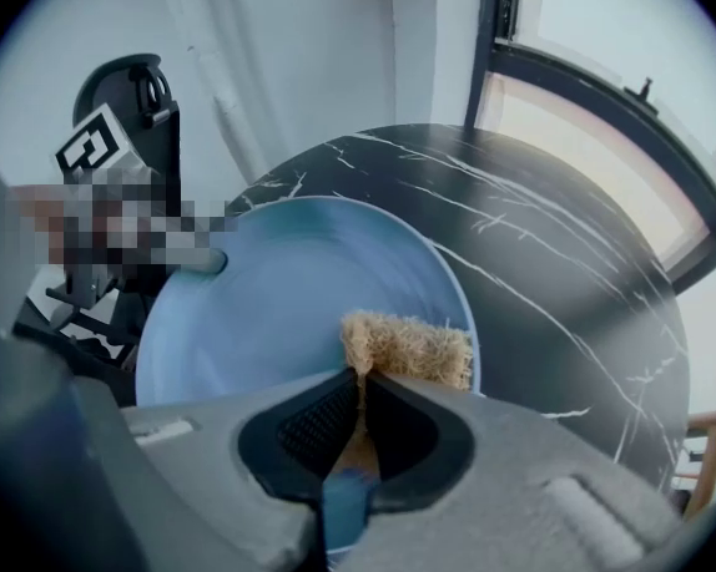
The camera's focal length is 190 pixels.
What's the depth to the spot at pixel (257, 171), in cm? 67.0 centimetres.
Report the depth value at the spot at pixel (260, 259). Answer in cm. 17.0 centimetres.
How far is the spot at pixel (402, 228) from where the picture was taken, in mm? 138 millimetres.
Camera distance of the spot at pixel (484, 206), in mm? 177 millimetres.
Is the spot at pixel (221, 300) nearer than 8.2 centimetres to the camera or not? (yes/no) No.
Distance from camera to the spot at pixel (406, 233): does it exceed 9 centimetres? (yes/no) Yes.
